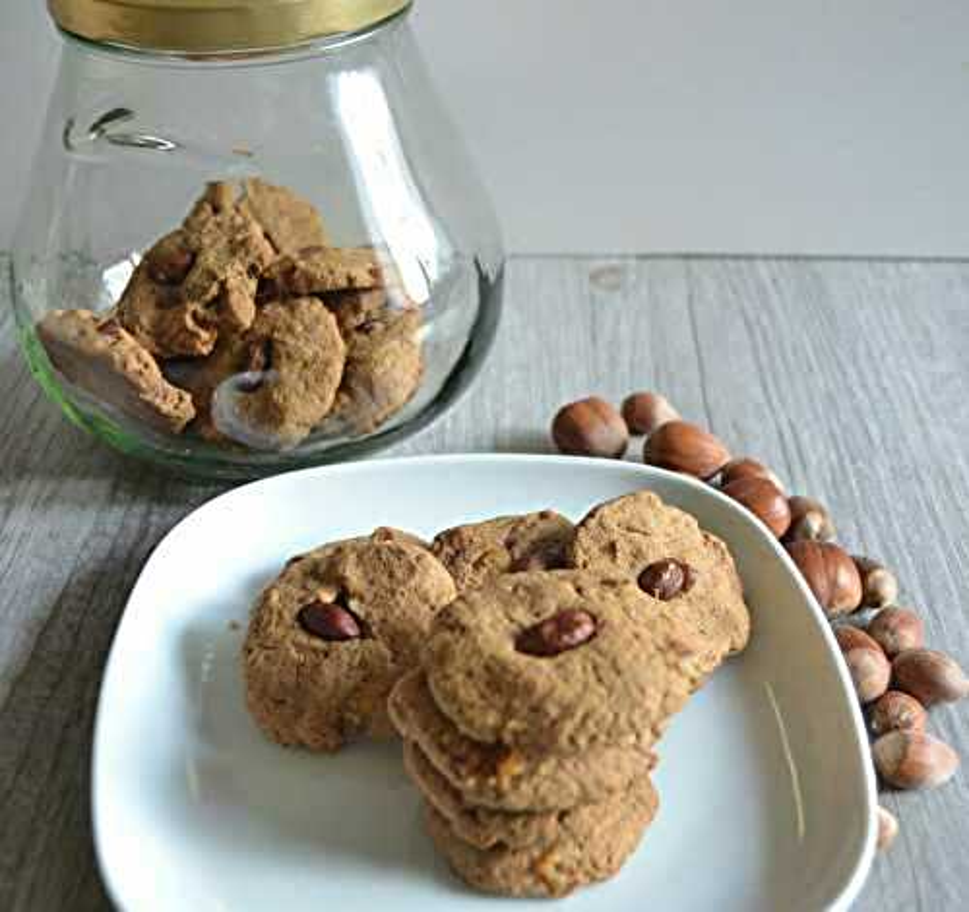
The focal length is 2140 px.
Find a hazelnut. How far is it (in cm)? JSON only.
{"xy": [687, 450], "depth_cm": 57.9}
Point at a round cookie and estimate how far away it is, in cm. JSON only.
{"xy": [566, 682], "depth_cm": 41.4}
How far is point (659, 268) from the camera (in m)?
0.715
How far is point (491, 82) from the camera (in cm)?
67.9
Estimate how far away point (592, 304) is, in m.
0.689
